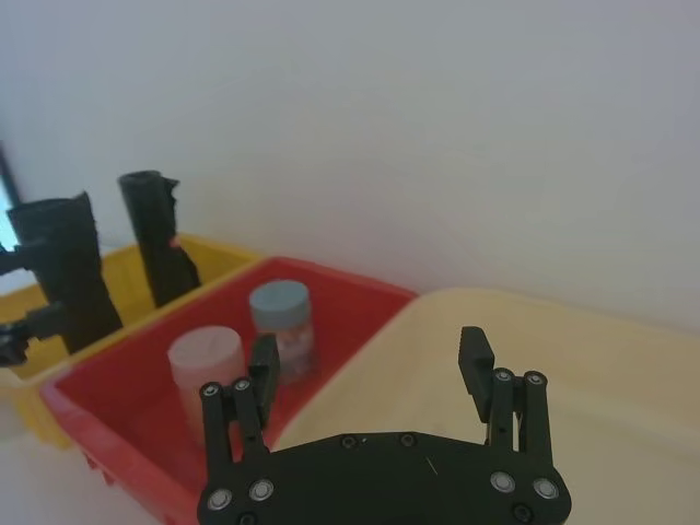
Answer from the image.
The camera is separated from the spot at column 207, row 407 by 6 inches.
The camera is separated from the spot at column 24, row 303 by 17 inches.
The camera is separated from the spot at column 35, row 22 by 23 inches.
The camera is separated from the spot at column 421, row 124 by 14 inches.
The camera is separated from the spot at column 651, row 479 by 11 inches.
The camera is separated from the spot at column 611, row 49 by 10 inches.
